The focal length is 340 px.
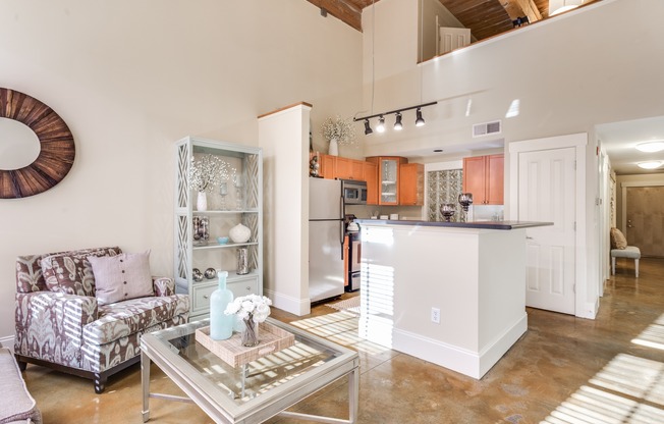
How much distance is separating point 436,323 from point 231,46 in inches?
161

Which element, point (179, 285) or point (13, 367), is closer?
point (13, 367)

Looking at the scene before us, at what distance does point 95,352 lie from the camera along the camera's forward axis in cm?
230

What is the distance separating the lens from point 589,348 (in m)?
3.13

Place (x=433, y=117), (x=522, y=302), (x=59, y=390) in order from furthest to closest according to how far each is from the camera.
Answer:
1. (x=433, y=117)
2. (x=522, y=302)
3. (x=59, y=390)

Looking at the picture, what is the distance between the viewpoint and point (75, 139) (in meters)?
3.18

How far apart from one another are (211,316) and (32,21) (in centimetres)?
315

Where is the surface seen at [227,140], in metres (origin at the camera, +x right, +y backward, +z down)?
(-1.34, -4.34, -0.92)

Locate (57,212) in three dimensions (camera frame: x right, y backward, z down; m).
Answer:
(-2.50, -3.07, 0.00)

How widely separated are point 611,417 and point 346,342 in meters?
1.96

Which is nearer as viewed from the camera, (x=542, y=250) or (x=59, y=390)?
(x=59, y=390)

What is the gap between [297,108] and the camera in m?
4.01

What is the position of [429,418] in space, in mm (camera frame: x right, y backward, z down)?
(597, -2068, 1266)

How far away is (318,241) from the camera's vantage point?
4.51 metres

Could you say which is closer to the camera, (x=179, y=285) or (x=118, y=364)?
(x=118, y=364)

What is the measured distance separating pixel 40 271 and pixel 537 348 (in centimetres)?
435

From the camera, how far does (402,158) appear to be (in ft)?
21.1

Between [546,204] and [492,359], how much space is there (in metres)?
2.48

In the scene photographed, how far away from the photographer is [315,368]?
1688mm

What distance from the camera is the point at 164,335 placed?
2.07 m

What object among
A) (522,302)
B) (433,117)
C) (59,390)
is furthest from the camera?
(433,117)

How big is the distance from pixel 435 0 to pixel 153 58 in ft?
16.4

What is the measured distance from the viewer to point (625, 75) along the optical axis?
12.3 feet
